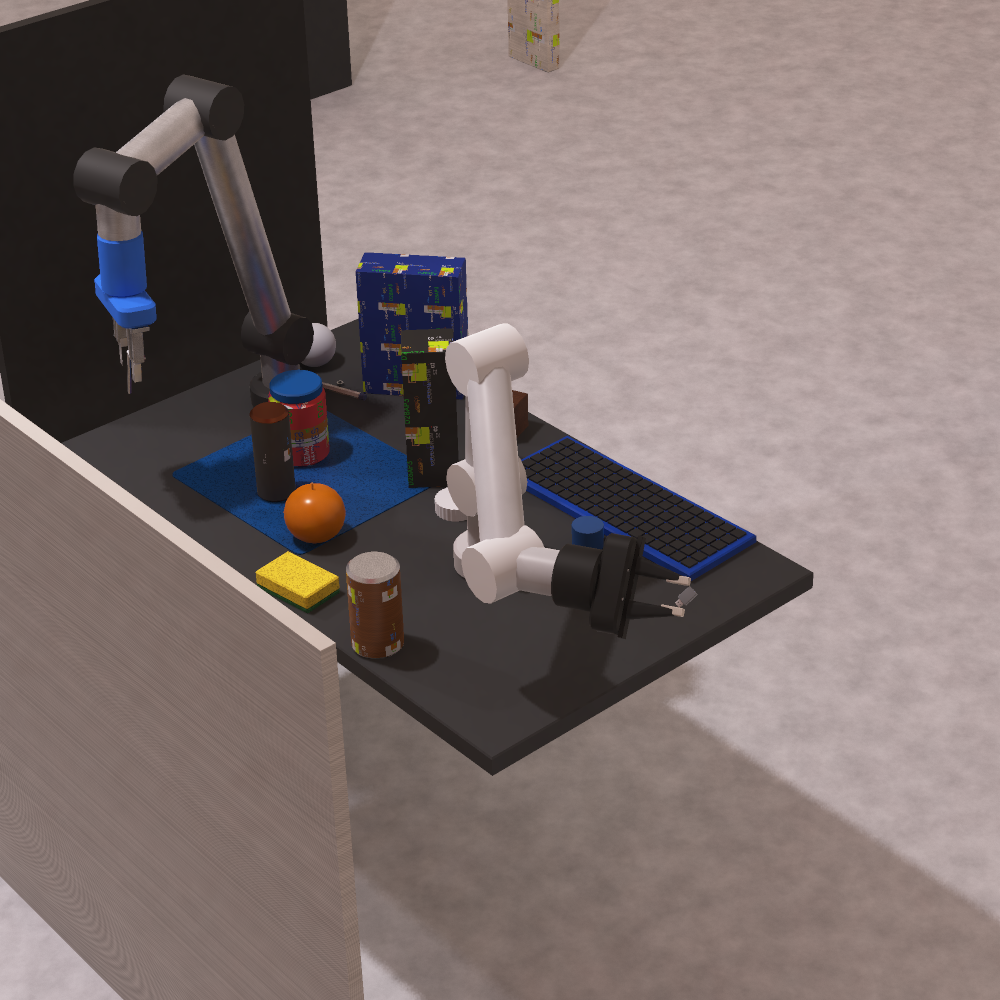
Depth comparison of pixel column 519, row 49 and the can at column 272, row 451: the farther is pixel column 519, row 49.
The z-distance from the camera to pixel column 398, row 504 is 2.99 meters.
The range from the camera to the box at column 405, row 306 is 3.16 meters.
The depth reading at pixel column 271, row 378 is 3.18 meters.
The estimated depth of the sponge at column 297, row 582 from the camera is 2.80 meters.
